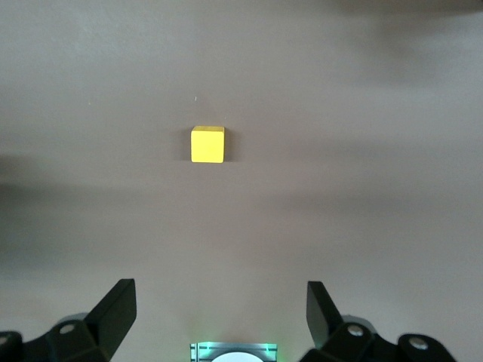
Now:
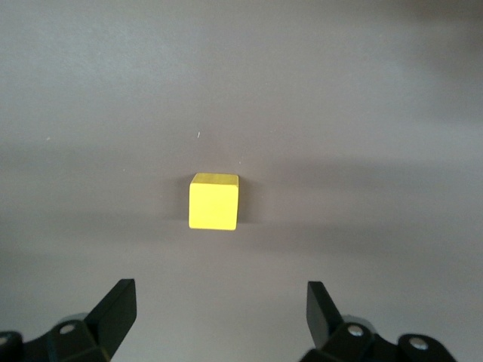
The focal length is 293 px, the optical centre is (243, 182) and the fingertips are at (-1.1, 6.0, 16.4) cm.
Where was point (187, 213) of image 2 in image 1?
[189, 155]
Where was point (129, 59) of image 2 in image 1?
[145, 46]
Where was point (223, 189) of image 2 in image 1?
[213, 135]
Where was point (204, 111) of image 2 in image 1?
[199, 81]
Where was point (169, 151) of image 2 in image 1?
[175, 111]
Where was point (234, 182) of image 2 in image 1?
[221, 130]
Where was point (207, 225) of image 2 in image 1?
[203, 160]
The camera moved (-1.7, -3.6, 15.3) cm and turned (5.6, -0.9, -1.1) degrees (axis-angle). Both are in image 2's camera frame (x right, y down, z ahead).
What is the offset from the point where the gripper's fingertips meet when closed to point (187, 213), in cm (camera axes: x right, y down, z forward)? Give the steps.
Same point in image 1: (189, 155)
Lens distortion: small
Without the rotation = (189, 155) rotated by (-5.6, 0.9, 1.1) degrees = (194, 183)
Disparity in y = 183 - 213 = -30 px
Pixels from centre = 183 - 182 = 1 px
Depth = (focal length · move down - pixels from centre · move ahead) / disparity = (293 · (-3.6) - 1 · 15.3) / (-30) = (-1054.8 - 15.3) / (-30) = -1070.1 / (-30) = 35.7 cm
Right of the camera = (x - centre x) · depth / focal length = (187 - 243) · 35.7 / 293 = -6.8 cm
Down from the camera = (y - centre y) · depth / focal length = (213 - 182) · 35.7 / 293 = 3.8 cm
Offset = (right, down, depth) - fingertips = (-6.8, 3.8, 35.7) - (-1.1, 6.0, 16.4) = (-5.7, -2.2, 19.3) cm
Is that point where the fingertips would close? no
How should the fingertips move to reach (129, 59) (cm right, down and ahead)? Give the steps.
Same point in image 1: (145, 46)
Lens distortion: small
Without the rotation = (145, 46) rotated by (-5.6, 0.9, 1.1) degrees = (156, 78)
Disparity in x = 156 - 129 = 27 px
Pixels from centre = 156 - 243 = -87 px
Depth = (focal length · move right - pixels from centre · move ahead) / disparity = (293 · (-1.7) - (-87) · 15.3) / 27 = (-498.1 - (-1331.1)) / 27 = 833 / 27 = 30.9 cm
Right of the camera = (x - centre x) · depth / focal length = (129 - 243) · 30.9 / 293 = -12.0 cm
Down from the camera = (y - centre y) · depth / focal length = (59 - 182) · 30.9 / 293 = -13.0 cm
Offset = (right, down, depth) - fingertips = (-12.0, -13.0, 30.9) - (-1.1, 6.0, 16.4) = (-10.9, -19.0, 14.5) cm
Is that point where the fingertips would close? no
